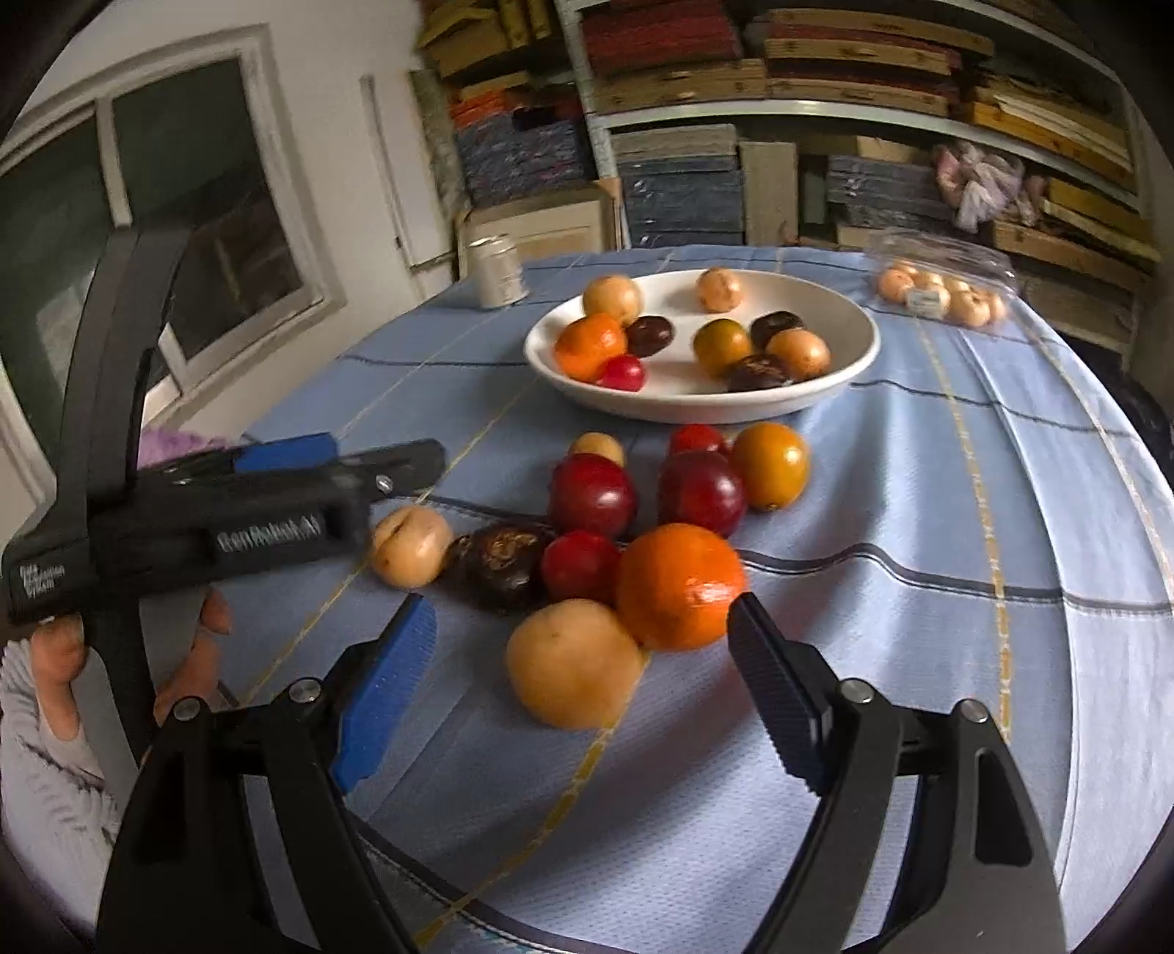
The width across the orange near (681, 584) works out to 4.5 cm.
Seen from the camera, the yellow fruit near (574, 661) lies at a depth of 13.2 cm.
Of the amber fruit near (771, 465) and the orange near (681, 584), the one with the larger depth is the amber fruit.
